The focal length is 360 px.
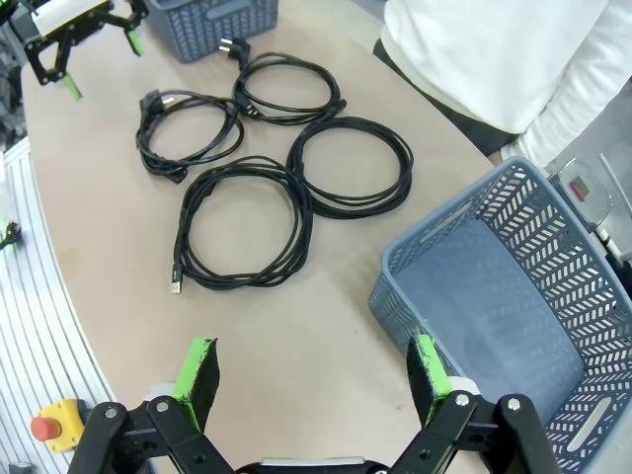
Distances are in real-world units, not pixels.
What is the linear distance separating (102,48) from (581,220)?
1.505 m

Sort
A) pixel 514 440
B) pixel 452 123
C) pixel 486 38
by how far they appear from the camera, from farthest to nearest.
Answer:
pixel 452 123 → pixel 486 38 → pixel 514 440

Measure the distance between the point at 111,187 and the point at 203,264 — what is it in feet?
0.624

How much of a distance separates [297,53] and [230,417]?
0.559 meters

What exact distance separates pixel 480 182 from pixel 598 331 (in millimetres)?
252

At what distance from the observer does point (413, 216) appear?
44.6 centimetres

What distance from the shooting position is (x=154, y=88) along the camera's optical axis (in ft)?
1.689

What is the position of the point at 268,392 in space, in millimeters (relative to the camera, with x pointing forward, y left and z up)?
(358, 51, -157)

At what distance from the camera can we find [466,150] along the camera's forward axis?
0.495 metres

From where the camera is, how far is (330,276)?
411 millimetres

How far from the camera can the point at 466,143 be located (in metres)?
0.500

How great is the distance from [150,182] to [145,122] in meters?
0.098

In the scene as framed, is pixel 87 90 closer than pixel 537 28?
No

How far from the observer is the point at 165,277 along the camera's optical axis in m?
0.400

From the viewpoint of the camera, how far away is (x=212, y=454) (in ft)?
0.239

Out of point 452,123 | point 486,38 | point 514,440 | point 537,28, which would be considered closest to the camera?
point 514,440

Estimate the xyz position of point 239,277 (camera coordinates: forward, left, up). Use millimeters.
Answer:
(392, 85, -36)

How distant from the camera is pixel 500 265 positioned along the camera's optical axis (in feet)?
1.383

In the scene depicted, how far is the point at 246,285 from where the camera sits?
0.390 metres

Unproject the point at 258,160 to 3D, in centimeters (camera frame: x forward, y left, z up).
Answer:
(46.7, 7.7, 11.4)

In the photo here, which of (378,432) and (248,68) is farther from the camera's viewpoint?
(248,68)

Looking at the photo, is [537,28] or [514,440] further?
[537,28]

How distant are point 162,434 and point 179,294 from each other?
0.336 metres
